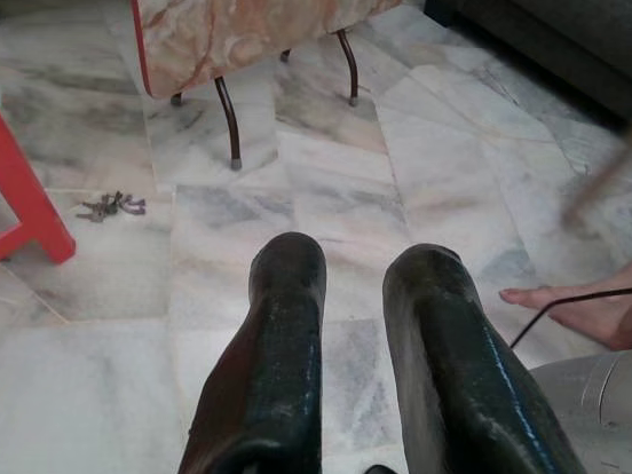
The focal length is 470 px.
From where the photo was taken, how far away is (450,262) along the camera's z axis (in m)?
0.100

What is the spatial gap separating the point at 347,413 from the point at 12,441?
521mm

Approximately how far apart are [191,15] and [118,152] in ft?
1.284

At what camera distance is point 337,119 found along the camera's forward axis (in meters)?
1.283

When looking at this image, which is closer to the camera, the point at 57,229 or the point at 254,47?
the point at 57,229

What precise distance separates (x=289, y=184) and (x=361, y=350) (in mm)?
431

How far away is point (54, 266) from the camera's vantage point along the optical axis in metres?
0.852

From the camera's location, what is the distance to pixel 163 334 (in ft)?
2.674

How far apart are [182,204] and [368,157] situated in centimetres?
49.6

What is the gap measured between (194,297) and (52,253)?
26.0 centimetres

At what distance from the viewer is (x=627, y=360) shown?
328 mm

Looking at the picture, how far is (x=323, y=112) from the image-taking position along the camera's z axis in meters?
1.291

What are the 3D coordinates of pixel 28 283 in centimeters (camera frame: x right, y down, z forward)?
(-51.3, 8.3, 82.1)

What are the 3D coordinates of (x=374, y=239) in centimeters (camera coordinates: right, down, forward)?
(13.4, 0.7, 105.2)

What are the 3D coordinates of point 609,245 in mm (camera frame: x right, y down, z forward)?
(806, 24, 1250)

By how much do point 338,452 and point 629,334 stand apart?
675 millimetres

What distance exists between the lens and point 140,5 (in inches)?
27.85

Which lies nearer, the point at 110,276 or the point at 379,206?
the point at 110,276

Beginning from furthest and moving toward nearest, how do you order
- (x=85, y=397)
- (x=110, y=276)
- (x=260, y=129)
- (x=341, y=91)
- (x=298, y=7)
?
(x=341, y=91) → (x=260, y=129) → (x=298, y=7) → (x=110, y=276) → (x=85, y=397)

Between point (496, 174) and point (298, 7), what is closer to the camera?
point (298, 7)

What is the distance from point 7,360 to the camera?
0.741 meters

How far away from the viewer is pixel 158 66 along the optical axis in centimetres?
79.5

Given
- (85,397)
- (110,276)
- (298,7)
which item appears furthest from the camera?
(298,7)
